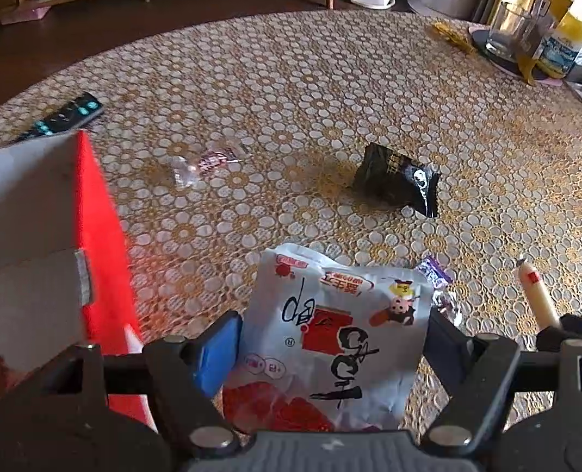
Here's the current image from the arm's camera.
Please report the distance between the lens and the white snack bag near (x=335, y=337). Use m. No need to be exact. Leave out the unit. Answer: 0.14
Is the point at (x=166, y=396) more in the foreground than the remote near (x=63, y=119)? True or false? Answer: True.
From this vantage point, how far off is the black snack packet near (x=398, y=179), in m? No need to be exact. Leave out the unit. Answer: 0.32
